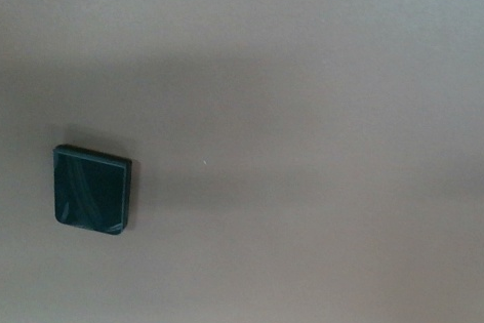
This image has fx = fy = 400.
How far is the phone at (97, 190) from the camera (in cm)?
40.0
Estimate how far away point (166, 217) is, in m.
0.42
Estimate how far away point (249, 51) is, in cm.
34.6
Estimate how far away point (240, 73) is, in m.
0.35
